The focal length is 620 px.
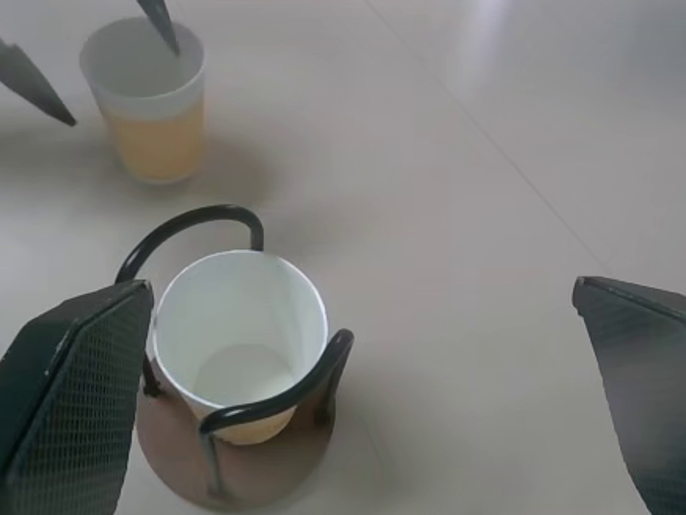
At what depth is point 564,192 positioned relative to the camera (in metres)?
0.430

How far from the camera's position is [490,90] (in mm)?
477

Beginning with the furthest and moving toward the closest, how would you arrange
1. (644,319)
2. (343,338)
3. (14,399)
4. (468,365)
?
(468,365), (343,338), (644,319), (14,399)

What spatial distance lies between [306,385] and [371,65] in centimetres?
32.2

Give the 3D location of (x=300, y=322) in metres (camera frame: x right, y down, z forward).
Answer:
(-0.020, 0.030, 0.285)

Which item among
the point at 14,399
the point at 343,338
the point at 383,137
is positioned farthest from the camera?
the point at 383,137

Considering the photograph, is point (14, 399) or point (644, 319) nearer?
point (14, 399)

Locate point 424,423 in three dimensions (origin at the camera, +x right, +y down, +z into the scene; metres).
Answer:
(0.043, 0.087, 0.332)

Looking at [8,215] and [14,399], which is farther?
[8,215]

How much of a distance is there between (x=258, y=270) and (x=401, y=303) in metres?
0.119

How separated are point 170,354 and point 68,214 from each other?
0.502 feet

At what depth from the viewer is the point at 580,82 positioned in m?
0.494

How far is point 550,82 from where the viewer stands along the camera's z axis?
0.490 metres

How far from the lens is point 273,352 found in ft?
1.114

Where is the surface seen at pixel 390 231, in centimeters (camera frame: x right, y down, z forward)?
(2.9, -1.6, 39.4)

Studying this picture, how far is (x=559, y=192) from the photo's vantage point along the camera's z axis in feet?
1.409

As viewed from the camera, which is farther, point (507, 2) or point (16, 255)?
point (507, 2)

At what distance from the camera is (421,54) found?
1.617 feet

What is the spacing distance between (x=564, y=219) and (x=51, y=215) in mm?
329

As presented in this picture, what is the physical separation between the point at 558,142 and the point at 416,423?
241 mm

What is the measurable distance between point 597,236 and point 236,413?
286 mm

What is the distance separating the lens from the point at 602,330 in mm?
97

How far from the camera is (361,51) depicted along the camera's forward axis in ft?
1.598
